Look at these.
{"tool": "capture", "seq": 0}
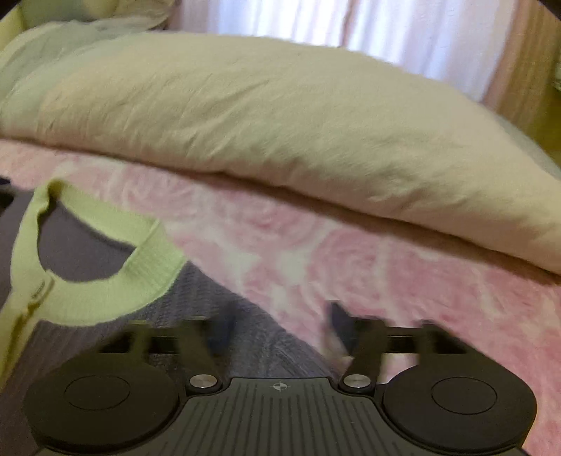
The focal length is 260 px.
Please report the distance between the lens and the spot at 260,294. Close to 16.9 cm.
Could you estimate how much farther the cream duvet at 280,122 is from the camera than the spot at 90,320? Around 10.1 cm, I think.
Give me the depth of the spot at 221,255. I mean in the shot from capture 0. It's 18.4 cm away.
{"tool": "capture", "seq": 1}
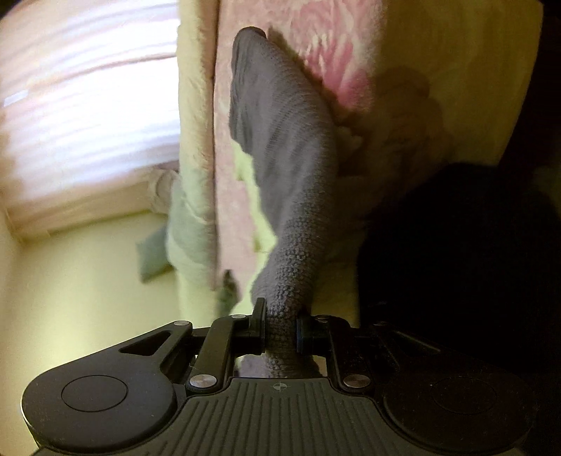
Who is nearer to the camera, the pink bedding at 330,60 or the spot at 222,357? That's the spot at 222,357.
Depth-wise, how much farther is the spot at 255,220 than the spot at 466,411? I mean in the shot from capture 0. by 17.5 cm
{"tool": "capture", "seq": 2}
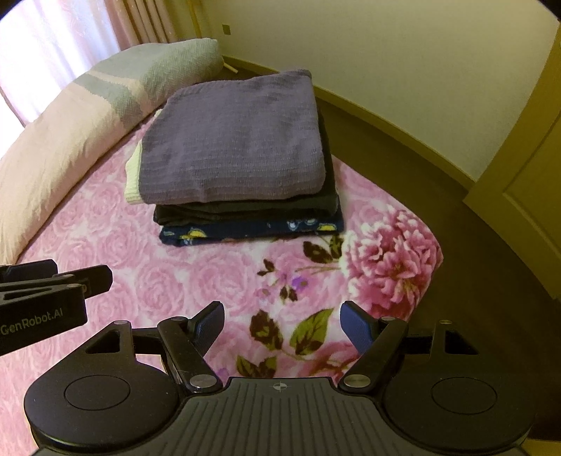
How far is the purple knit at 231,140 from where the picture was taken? 33.3 cm.
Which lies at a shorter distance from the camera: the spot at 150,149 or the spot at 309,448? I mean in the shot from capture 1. I'd say the spot at 309,448.
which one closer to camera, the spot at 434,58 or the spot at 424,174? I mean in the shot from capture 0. It looks like the spot at 424,174 is nearer.
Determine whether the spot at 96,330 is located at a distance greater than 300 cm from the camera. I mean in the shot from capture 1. no
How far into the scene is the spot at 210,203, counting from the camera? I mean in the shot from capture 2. It's about 37.0 cm away.
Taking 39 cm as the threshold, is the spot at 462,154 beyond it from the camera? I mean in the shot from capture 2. yes
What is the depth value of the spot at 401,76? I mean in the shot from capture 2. 93.7 cm or so.
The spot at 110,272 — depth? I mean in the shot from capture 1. About 184.0 cm.
